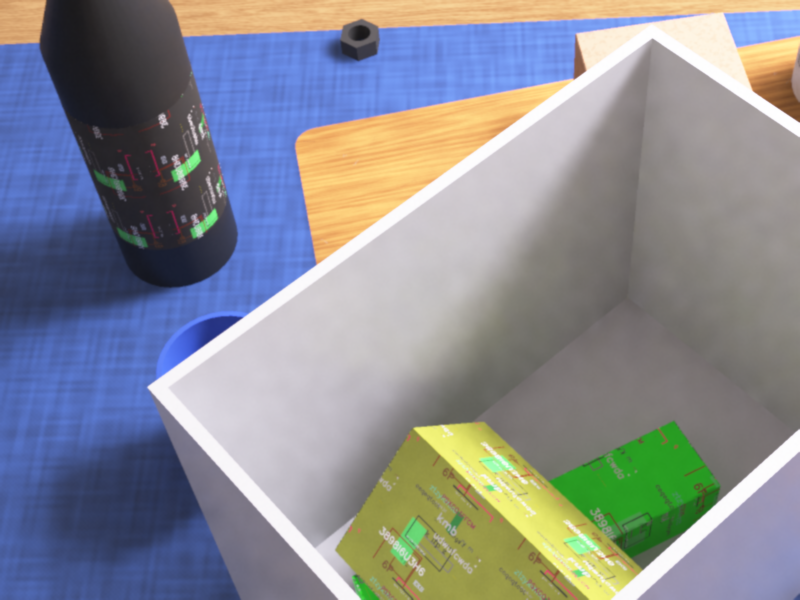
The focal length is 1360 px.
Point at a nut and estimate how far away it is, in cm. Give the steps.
Position in the image: (357, 33)
Endpoints: (340, 40), (379, 40)
Apparent size = 379 - 340 = 39 px
Real size ≈ 2.8 cm
Distance = focal length × real size / apparent size = 1360 × 2.8 / 39 = 97.6 cm
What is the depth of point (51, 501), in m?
0.790
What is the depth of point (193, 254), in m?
0.850
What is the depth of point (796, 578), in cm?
68.8
